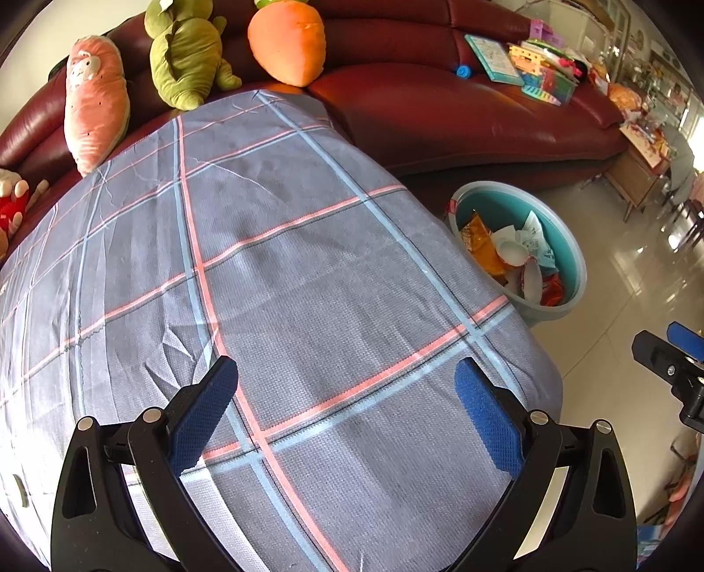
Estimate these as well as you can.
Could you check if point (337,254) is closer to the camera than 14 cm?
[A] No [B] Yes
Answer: [A] No
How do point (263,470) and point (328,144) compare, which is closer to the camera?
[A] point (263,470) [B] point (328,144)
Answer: [A] point (263,470)
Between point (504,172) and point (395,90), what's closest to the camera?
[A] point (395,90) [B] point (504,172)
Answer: [A] point (395,90)
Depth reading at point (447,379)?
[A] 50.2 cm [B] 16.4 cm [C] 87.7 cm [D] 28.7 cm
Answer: [B] 16.4 cm
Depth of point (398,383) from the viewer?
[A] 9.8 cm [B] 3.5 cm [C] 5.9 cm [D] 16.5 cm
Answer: [D] 16.5 cm
